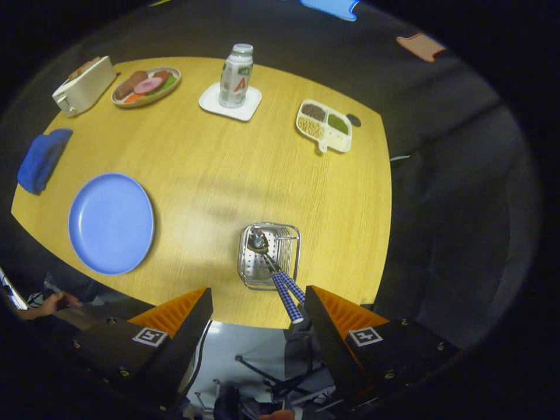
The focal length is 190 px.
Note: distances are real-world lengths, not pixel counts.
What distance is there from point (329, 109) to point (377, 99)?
238 millimetres

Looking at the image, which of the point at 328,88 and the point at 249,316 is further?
the point at 328,88

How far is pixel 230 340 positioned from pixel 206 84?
4.392ft

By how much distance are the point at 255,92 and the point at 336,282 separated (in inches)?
21.91

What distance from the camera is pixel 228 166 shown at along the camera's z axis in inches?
13.84

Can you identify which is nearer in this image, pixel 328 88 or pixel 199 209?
pixel 199 209

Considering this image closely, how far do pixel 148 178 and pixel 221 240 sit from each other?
19.9 cm

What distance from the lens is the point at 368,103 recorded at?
53.3 cm

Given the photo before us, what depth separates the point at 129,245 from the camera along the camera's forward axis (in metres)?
0.255

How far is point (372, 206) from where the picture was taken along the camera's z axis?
43.2 centimetres

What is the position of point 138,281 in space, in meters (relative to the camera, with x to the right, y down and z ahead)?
(-0.251, 0.146, 0.250)

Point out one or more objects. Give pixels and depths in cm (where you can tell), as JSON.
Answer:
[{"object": "blue cloth", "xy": [41, 158]}, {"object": "wooden table", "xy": [211, 163], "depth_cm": 34.3}, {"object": "wire cutlery holder", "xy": [274, 251]}, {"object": "bottle", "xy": [237, 76], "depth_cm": 26.6}, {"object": "blue plate", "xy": [111, 223], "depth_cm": 25.3}, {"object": "cream toaster", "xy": [84, 86]}]

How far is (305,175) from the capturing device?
396 mm

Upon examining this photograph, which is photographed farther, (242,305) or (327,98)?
(327,98)

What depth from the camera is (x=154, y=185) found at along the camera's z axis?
30.0 cm

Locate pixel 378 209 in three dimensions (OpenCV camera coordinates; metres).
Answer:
(0.247, -0.005, 0.436)

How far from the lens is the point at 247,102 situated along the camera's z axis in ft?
1.288

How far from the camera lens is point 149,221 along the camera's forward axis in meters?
0.271
